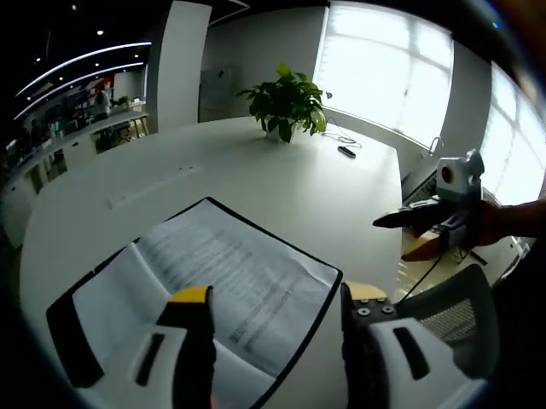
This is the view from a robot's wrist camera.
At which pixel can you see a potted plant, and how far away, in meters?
286,101, 0.647 m
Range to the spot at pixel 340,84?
1.837 m or so.
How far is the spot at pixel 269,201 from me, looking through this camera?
0.403 m, roughly.
